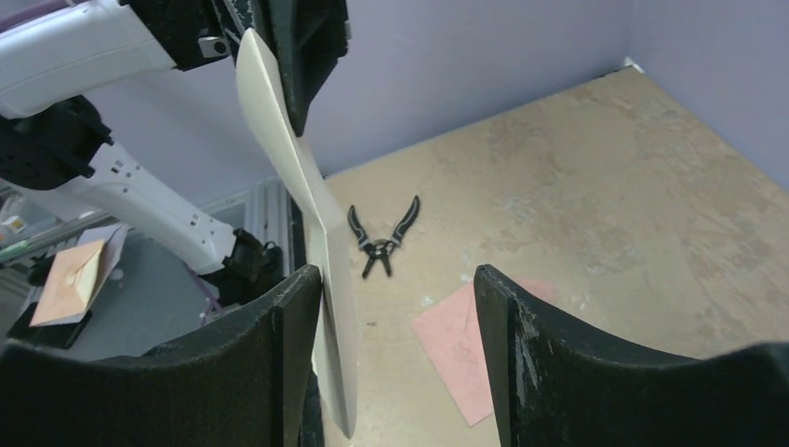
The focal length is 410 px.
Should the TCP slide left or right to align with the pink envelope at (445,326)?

right

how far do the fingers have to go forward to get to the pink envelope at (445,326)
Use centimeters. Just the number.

20.9

